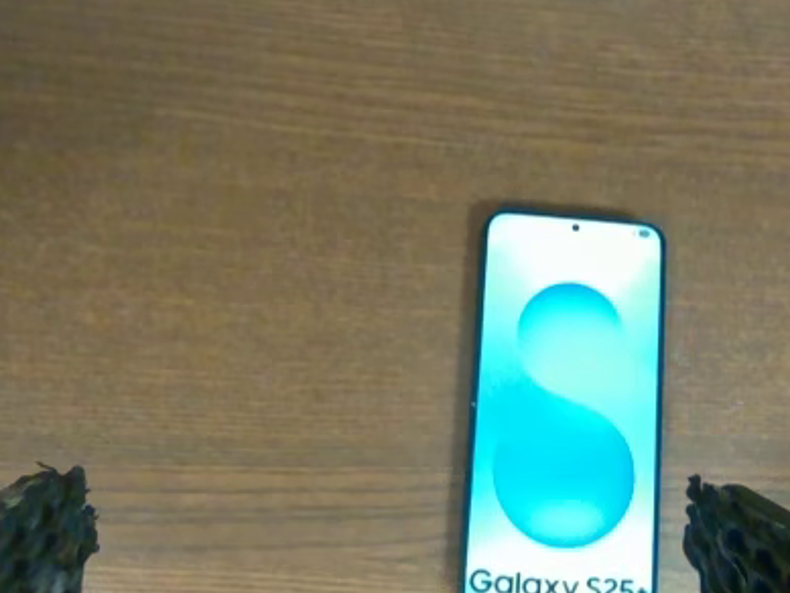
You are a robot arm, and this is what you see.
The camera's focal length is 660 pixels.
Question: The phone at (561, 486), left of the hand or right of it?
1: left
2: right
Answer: 2

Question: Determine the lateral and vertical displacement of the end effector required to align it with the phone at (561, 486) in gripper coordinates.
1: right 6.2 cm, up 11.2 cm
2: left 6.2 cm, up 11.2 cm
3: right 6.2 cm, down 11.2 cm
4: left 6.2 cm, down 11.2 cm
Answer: 3

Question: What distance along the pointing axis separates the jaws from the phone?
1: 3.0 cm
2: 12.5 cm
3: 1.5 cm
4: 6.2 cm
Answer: 2

